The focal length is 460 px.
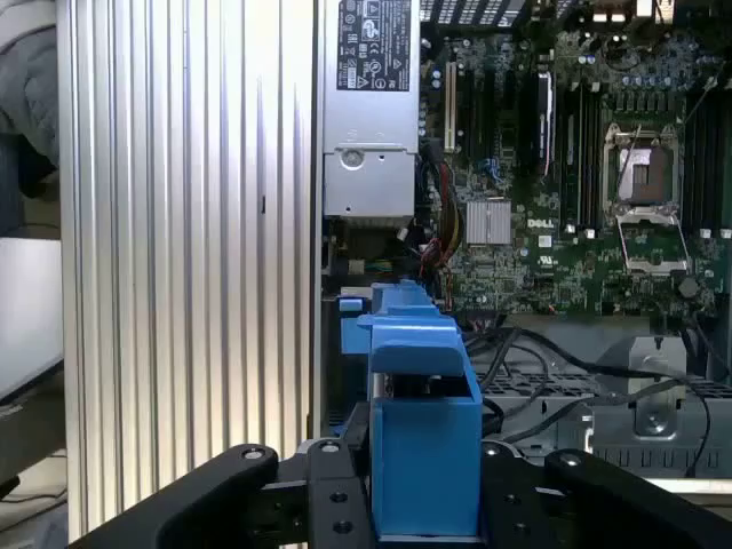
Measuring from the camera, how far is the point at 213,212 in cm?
46.6

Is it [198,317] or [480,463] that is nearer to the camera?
[480,463]

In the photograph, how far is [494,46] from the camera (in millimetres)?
444

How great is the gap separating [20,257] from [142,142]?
0.843 feet

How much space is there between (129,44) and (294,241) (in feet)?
0.87

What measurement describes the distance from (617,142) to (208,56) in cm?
42.3

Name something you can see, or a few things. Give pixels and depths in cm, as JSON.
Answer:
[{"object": "blue carrier", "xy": [418, 366], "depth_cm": 9.7}]

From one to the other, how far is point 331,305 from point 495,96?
0.28 metres

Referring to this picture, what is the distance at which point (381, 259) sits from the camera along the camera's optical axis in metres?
0.44

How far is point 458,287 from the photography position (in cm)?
45.9

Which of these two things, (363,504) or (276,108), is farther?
(276,108)

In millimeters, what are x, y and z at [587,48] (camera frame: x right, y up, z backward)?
(218, 228, -440)

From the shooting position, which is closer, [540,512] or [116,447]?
[540,512]

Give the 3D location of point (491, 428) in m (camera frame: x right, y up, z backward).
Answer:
(0.105, -0.123, -0.375)

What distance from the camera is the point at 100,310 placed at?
46.6 centimetres

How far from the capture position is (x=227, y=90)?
1.522 feet

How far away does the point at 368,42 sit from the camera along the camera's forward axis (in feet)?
1.01

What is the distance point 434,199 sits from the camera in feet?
1.48
